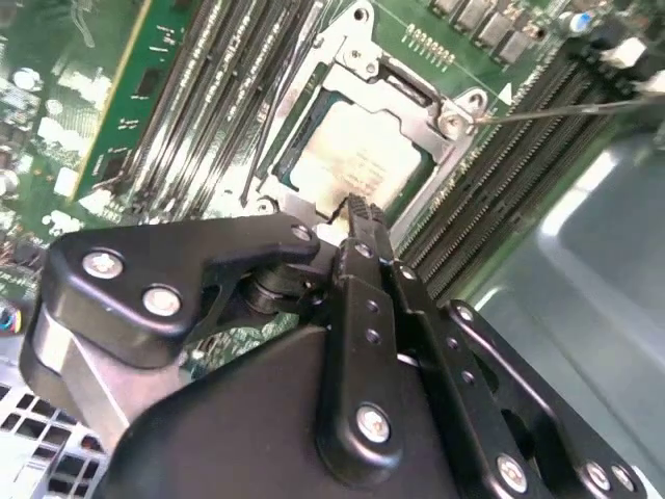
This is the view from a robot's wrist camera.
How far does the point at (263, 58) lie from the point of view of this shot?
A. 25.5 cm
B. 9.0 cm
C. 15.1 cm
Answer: C
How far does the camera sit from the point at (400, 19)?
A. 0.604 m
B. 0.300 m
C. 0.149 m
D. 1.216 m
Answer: C
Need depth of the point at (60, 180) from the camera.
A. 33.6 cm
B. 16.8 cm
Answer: B
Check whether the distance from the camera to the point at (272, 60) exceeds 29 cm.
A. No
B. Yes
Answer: A
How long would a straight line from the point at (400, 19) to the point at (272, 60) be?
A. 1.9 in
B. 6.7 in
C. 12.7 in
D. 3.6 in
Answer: A
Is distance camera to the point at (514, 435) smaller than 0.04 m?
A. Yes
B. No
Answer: B
